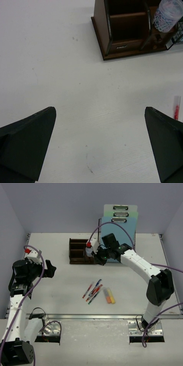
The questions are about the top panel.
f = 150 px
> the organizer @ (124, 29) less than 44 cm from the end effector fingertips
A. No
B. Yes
B
